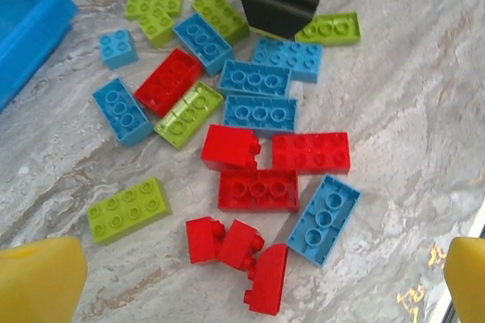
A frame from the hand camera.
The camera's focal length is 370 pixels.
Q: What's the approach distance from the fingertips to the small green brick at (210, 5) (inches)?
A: I'd say 13.0 inches.
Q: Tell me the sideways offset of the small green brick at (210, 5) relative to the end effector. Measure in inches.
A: Something like 2.2 inches to the left.
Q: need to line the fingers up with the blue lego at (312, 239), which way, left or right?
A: From what I can see, right.
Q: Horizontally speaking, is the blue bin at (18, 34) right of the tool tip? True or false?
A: false
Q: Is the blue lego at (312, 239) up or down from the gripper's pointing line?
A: Go down.
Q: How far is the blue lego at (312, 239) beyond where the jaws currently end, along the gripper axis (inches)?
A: About 5.6 inches along the axis.
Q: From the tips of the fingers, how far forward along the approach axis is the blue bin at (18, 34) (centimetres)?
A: 28.1 centimetres forward.
